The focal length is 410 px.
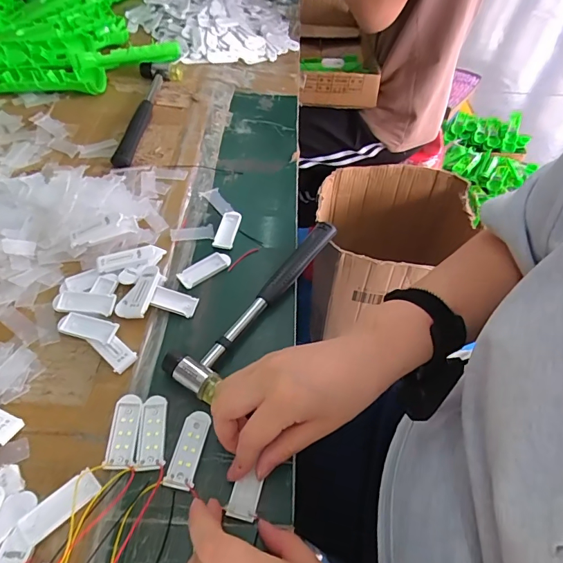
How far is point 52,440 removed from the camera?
0.319 meters

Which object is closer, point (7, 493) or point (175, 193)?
point (7, 493)

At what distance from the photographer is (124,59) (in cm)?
64.5

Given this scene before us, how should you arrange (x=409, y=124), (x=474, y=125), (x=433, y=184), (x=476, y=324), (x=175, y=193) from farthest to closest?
(x=474, y=125)
(x=433, y=184)
(x=409, y=124)
(x=175, y=193)
(x=476, y=324)

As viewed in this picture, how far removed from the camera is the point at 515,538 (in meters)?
0.197

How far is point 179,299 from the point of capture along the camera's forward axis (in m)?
0.398

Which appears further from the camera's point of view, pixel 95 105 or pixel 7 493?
pixel 95 105

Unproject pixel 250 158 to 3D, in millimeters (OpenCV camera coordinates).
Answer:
(-43, -168, 557)

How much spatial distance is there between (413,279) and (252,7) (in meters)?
0.619

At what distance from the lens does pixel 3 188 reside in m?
0.453

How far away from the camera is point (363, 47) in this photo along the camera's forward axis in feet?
3.326

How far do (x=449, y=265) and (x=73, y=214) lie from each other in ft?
1.267

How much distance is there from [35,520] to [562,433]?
1.068ft

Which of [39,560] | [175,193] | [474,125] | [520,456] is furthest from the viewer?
[474,125]

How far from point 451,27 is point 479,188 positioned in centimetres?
86.7

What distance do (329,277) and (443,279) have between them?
1.614 ft

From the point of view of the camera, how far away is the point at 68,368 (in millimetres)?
356

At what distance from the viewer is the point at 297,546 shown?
0.264m

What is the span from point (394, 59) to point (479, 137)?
104.7 cm

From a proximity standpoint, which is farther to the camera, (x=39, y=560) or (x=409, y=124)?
(x=409, y=124)

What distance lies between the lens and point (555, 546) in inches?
7.03

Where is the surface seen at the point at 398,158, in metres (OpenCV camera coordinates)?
(0.269, -0.285, 0.945)

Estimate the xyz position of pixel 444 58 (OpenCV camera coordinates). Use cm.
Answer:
(30.9, -42.4, 77.7)
